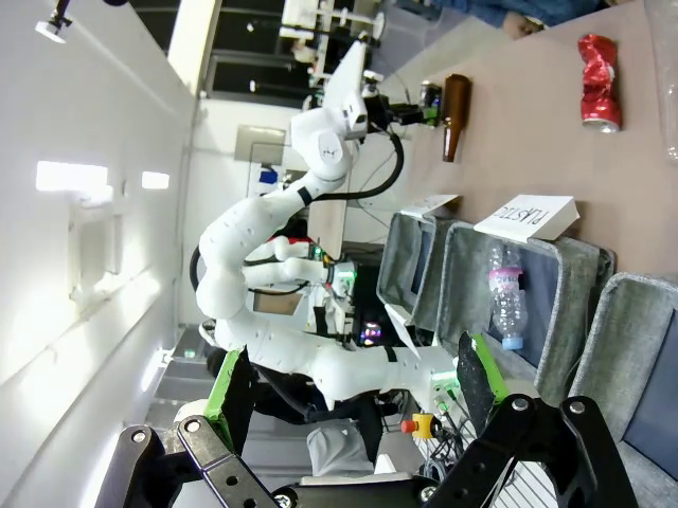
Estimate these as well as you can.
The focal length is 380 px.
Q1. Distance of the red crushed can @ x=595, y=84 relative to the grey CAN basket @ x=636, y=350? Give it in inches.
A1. Best guess: 12.4 inches.

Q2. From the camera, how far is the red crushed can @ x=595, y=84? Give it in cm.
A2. 36.4 centimetres or so.

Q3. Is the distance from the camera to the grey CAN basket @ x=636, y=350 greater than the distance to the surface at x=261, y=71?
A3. no

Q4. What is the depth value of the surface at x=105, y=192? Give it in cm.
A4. Looks like 271.2 centimetres.

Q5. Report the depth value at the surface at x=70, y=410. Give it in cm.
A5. 206.1 centimetres or so.

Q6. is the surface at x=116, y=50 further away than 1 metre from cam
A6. yes

